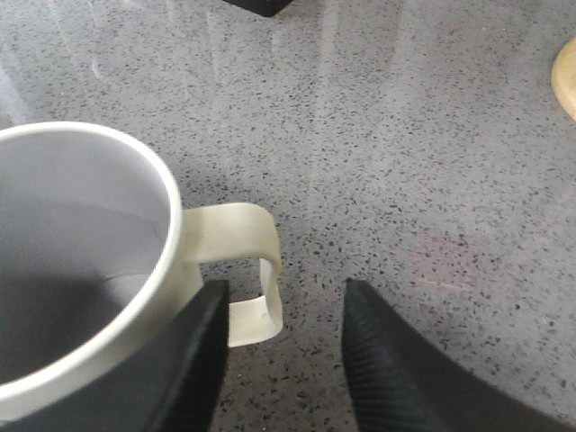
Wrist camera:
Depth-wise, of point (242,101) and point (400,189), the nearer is point (400,189).
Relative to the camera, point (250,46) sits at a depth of 318 mm.
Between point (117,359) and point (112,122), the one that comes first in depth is point (117,359).
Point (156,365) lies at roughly 75 mm from the camera.
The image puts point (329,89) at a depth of 293 mm.
